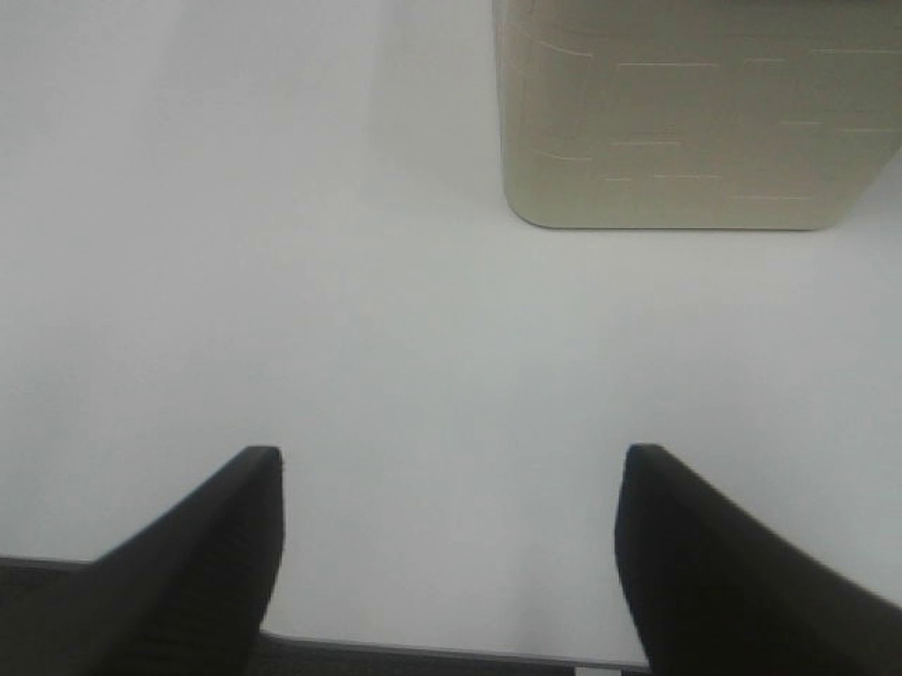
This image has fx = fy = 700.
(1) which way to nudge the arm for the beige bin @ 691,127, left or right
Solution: Right
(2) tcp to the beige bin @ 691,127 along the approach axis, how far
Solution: Approximately 0.248 metres
